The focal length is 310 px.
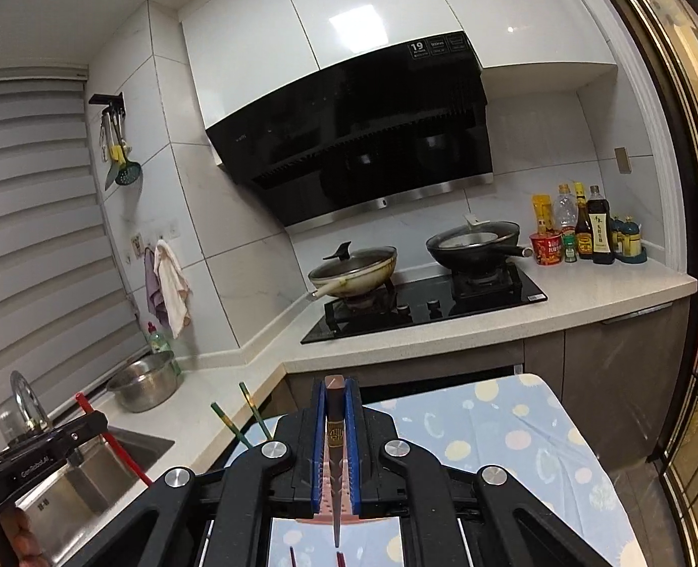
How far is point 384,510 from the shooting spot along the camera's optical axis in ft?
0.19

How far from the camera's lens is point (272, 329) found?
1106 mm

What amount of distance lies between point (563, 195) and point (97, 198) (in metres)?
1.84

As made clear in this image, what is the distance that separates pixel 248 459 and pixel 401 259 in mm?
1278

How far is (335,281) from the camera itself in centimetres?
95.7

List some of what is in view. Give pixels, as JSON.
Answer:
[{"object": "dark brown chopstick", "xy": [335, 416]}]

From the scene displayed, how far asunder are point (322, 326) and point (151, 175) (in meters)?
0.79

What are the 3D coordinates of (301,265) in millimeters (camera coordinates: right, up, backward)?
(-220, 85, -1442)

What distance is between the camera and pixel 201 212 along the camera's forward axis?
89.0cm

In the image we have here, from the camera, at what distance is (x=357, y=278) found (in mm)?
974

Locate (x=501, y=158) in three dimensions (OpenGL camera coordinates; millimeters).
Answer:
(611, 510, -1081)

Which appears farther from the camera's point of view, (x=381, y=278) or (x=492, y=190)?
(x=492, y=190)

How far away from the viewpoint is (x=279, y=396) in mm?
844

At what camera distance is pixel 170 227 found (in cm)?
87.3

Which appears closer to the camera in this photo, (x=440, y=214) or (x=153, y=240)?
(x=153, y=240)

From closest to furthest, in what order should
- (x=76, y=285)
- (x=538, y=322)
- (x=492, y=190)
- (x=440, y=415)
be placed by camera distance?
1. (x=440, y=415)
2. (x=538, y=322)
3. (x=76, y=285)
4. (x=492, y=190)

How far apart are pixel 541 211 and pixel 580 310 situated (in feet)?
1.93

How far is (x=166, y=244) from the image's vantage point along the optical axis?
875 millimetres
